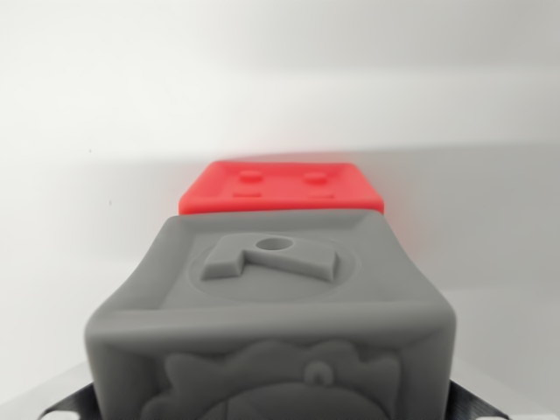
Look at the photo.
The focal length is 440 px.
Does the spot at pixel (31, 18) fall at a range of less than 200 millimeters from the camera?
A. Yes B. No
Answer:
A
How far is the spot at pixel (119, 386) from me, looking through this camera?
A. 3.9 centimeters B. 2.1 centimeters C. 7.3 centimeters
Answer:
C
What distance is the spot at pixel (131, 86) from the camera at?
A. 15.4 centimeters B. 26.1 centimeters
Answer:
A
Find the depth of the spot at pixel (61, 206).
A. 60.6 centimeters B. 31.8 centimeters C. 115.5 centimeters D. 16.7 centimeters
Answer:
D
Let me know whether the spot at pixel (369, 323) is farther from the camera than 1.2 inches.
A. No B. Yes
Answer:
B
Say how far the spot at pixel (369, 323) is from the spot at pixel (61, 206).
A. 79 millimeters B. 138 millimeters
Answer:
B
